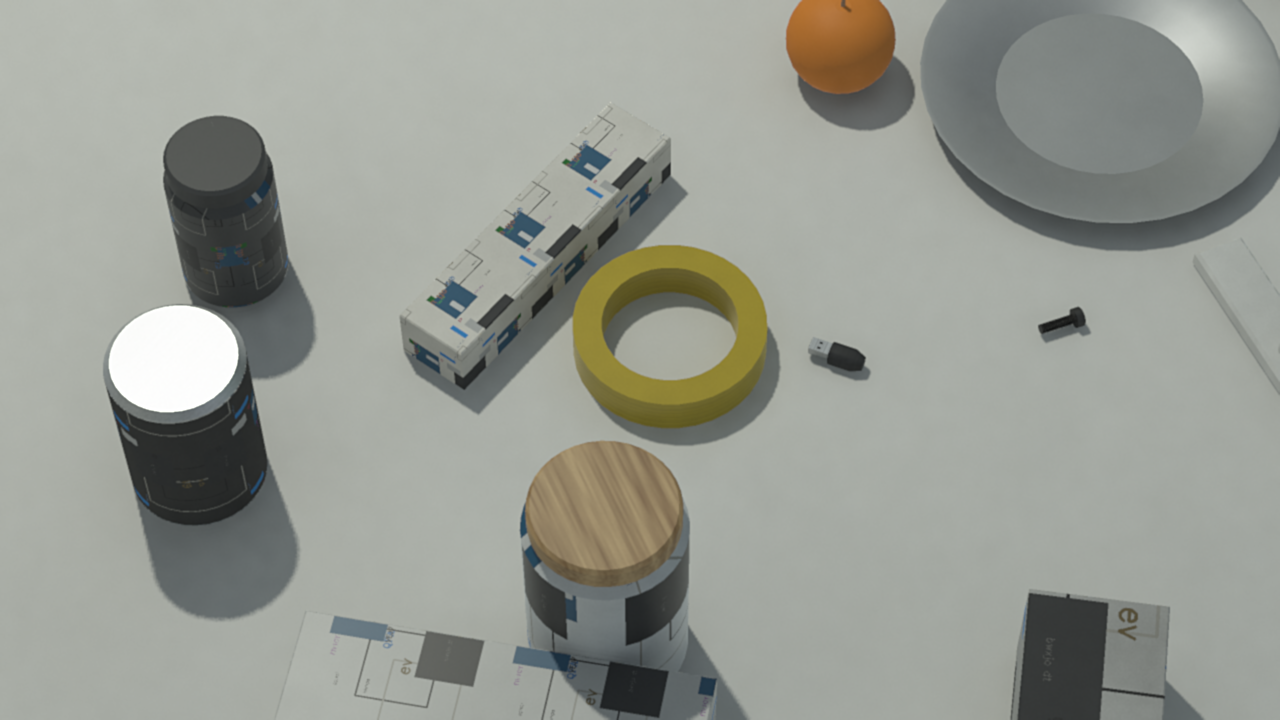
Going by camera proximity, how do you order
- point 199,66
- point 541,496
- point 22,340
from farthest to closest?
point 199,66, point 22,340, point 541,496

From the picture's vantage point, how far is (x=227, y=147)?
1630mm

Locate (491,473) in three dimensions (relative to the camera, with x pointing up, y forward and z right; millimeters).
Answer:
(-62, 1639, -81)

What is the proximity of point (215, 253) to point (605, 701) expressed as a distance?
353 millimetres

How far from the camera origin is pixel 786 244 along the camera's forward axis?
172.5 centimetres

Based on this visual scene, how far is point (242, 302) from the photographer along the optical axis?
1692 mm

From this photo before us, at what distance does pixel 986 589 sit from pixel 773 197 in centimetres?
28.3

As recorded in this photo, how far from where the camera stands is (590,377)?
1.653 metres

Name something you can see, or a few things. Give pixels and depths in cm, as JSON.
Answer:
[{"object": "plate", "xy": [1104, 101], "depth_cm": 177.8}, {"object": "box", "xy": [535, 245], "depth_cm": 168.1}]

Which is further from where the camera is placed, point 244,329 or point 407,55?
point 407,55

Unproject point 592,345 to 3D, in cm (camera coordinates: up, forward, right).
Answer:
(0.8, 165.7, -2.6)

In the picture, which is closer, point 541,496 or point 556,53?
point 541,496

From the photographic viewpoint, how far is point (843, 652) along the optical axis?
157.5cm

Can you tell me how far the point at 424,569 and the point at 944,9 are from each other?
1.575ft

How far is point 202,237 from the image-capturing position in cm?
164.2

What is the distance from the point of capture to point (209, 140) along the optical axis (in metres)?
1.632

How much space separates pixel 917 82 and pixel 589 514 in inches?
17.72

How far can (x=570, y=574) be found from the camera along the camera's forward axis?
4.762 feet
